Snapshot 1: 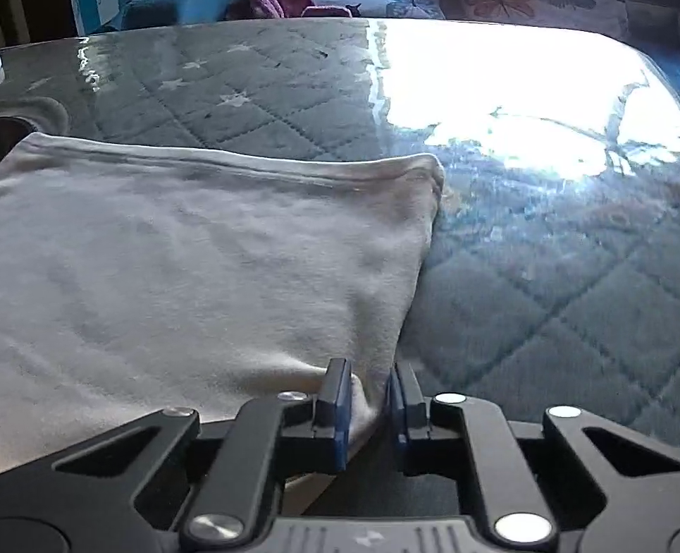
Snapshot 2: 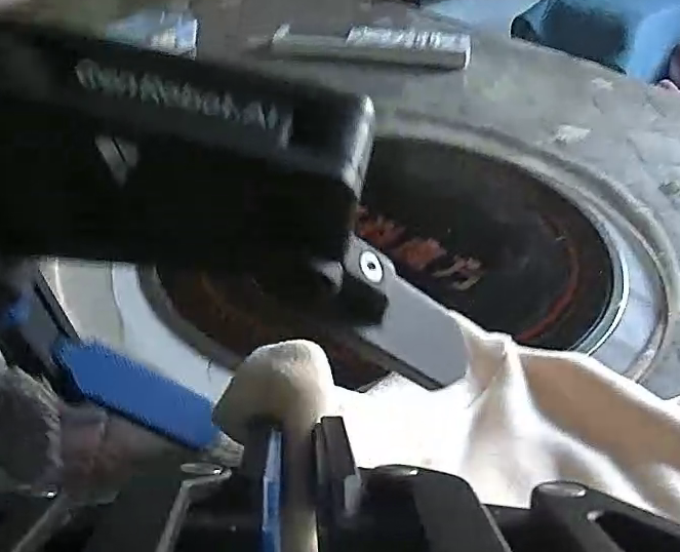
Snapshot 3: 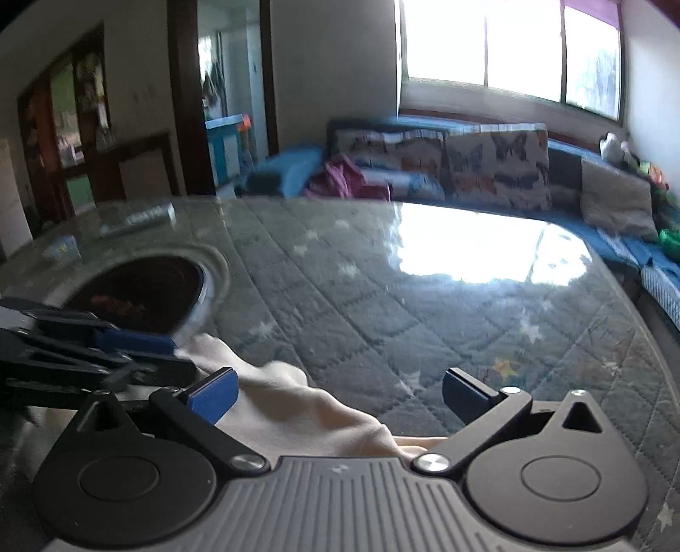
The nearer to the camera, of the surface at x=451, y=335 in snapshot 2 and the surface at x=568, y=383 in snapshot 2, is the surface at x=451, y=335 in snapshot 2.
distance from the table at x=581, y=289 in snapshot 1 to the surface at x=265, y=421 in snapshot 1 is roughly 17 cm
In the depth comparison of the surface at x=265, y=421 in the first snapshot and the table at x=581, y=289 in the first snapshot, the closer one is the surface at x=265, y=421 in the first snapshot.
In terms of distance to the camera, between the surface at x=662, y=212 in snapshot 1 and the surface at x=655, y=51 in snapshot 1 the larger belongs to the surface at x=655, y=51 in snapshot 1.
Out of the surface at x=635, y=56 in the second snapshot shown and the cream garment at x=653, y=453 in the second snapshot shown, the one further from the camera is the surface at x=635, y=56 in the second snapshot shown.
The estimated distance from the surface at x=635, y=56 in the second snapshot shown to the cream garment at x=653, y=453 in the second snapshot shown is 121 cm.
